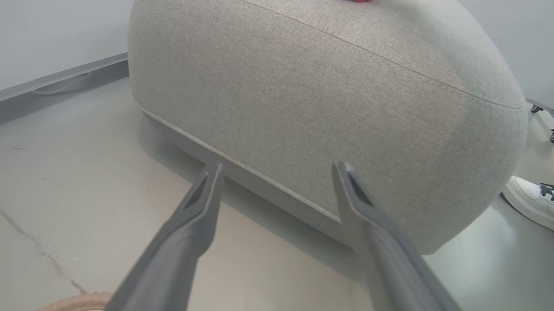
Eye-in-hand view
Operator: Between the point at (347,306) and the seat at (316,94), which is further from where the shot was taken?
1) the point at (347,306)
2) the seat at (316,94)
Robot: 1
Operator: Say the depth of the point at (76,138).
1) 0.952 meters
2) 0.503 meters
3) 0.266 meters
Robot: 2
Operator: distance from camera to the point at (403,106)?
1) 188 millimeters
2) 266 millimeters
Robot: 2
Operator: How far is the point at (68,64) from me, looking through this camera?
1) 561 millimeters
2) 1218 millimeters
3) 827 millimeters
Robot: 1
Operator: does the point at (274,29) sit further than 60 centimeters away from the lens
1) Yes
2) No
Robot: 2
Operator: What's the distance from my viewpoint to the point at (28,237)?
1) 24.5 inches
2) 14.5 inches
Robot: 2
